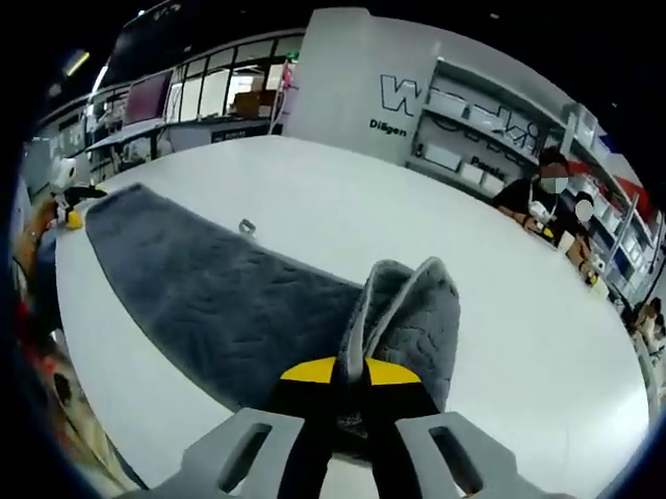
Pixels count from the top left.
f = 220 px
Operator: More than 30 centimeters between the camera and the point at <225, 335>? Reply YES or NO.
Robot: NO
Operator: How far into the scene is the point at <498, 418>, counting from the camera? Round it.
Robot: 14 centimeters
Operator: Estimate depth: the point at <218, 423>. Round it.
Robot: 9 centimeters
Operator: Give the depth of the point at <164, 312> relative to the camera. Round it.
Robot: 13 centimeters
